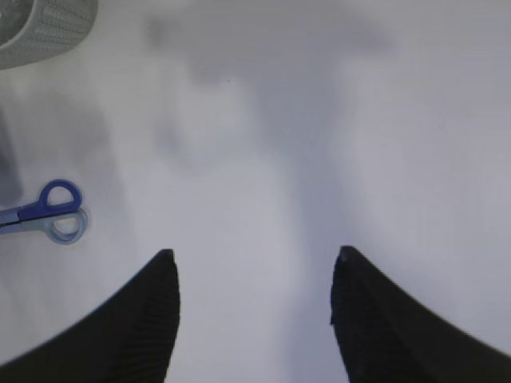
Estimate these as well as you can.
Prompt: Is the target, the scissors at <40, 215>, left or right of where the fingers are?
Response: left

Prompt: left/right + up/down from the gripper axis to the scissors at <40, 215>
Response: left by 17.1 centimeters, then down by 9.0 centimeters

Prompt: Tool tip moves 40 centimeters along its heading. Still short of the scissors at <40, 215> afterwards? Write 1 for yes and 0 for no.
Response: 0

